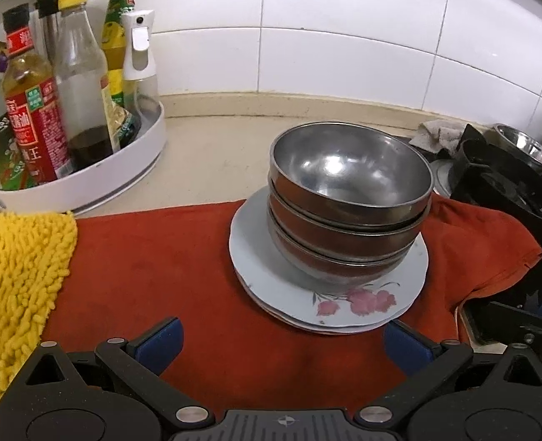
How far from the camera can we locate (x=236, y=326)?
237 mm

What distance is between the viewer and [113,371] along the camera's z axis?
0.073 metres

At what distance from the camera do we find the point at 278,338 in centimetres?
22.9

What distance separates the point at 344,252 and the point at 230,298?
0.116 metres

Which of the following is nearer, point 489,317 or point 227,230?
point 489,317

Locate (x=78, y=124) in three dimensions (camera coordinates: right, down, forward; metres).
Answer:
(-0.221, -0.115, 0.297)

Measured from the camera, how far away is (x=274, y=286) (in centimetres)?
23.3

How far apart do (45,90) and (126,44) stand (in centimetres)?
15.1

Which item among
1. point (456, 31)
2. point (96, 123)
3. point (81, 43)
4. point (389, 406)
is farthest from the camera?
point (456, 31)

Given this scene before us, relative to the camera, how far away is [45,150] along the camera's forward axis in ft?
0.931

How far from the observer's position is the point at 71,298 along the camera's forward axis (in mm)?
245

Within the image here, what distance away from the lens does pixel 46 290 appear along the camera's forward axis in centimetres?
23.4

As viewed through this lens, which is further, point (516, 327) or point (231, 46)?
point (231, 46)

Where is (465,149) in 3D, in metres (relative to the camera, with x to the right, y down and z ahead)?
(0.307, -0.120, 0.418)

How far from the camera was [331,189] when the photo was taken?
0.791ft

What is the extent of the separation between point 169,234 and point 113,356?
0.780 ft

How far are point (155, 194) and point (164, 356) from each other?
0.284 meters

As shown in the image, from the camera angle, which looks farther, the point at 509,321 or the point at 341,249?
the point at 341,249

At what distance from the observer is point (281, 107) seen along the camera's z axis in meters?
0.553

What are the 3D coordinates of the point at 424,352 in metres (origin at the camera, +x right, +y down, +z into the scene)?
(0.055, 0.046, 0.095)

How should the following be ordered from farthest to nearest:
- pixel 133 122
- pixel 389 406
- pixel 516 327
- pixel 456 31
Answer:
1. pixel 456 31
2. pixel 133 122
3. pixel 516 327
4. pixel 389 406

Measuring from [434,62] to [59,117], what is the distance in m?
0.622

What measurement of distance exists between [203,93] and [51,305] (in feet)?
1.468
